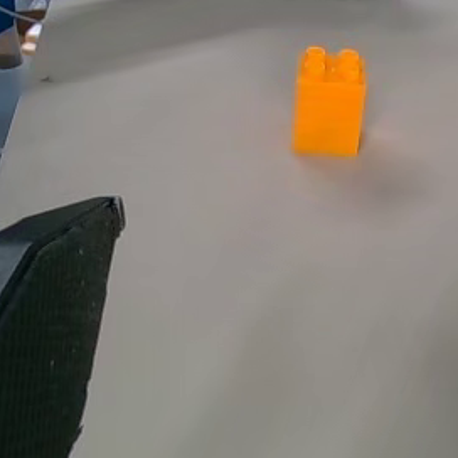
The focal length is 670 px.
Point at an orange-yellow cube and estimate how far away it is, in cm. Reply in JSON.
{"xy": [329, 96], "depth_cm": 29.8}
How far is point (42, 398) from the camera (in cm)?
7.2
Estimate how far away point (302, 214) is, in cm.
27.6
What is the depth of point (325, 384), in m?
0.20
